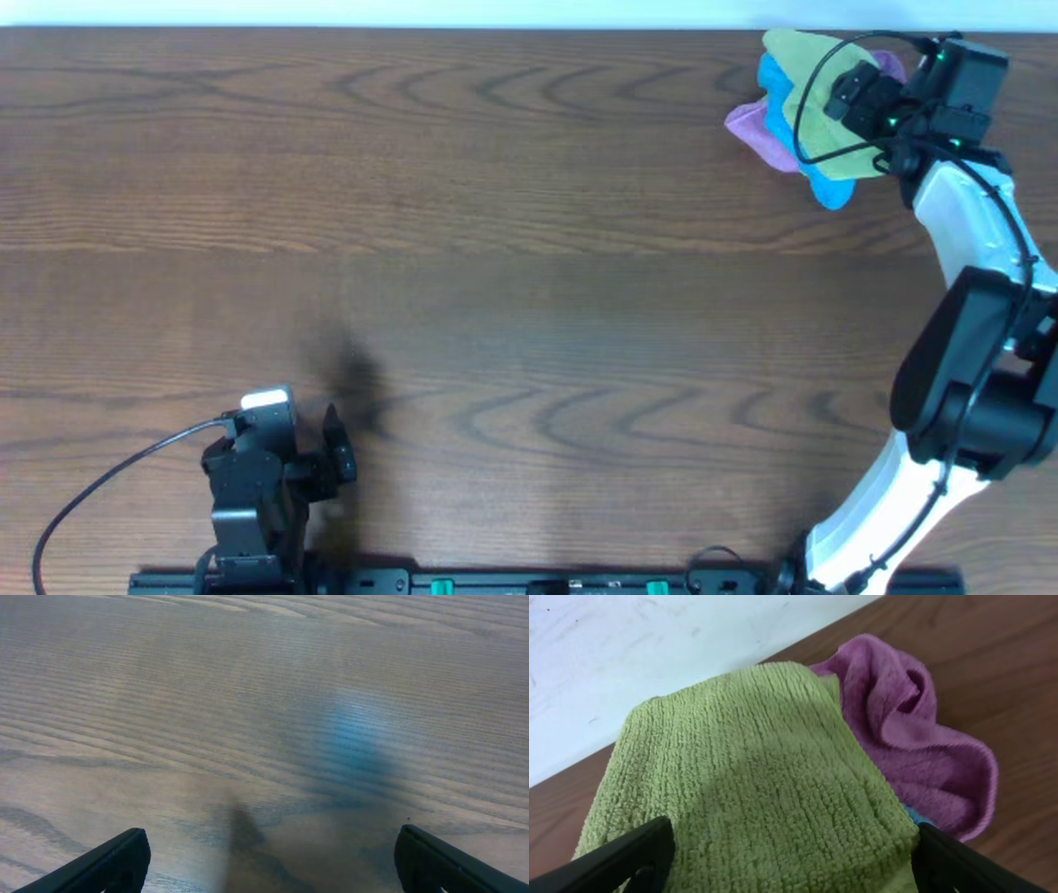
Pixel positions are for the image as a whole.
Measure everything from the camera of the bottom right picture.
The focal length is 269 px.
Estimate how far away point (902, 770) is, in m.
0.171
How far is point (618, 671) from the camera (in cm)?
28.5
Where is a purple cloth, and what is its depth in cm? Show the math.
Location: (917, 735)
Endpoints: (842, 645), (986, 826)
Size in pixels = √((986 − 842)² + (826 − 645)²) = 231 px
Actual size ≈ 14.7 cm
Depth = focal length × actual size ÷ size in pixels = 269 × 14.7 ÷ 231 = 17.1 cm
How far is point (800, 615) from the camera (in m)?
0.287
